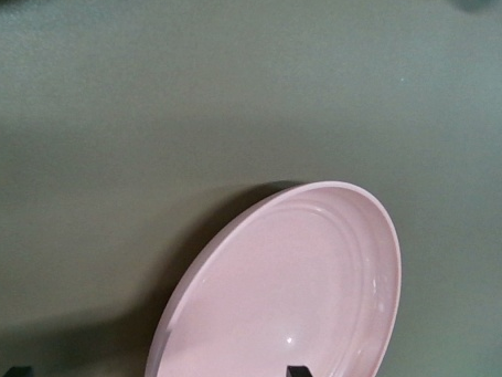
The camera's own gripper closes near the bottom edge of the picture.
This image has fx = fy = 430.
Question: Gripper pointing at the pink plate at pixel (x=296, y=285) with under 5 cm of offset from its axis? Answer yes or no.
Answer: No.

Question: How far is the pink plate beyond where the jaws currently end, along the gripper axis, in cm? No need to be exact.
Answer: 10 cm.

